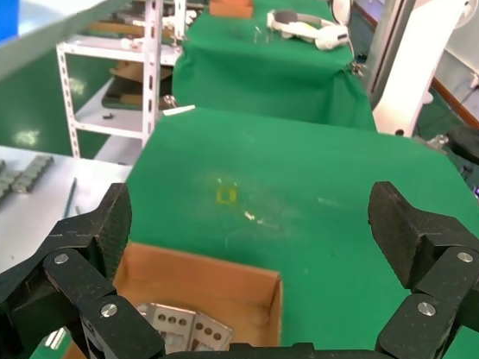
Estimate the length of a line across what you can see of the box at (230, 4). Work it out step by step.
Real span ≈ 17.2 cm
Opposite edges: (210, 3), (252, 6)
Span in pixels = √((252 − 210)² + (6 − 3)²) = 42 px
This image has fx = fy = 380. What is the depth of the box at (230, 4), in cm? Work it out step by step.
Depth = focal length × real span ÷ span in pixels = 380 × 17.2 ÷ 42 = 155.6 cm
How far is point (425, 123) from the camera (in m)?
2.817
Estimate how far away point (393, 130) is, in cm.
187.8
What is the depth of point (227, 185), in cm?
61.9
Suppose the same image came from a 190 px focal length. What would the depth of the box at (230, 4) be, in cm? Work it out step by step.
Depth = focal length × real span ÷ span in pixels = 190 × 17.2 ÷ 42 = 77.8 cm
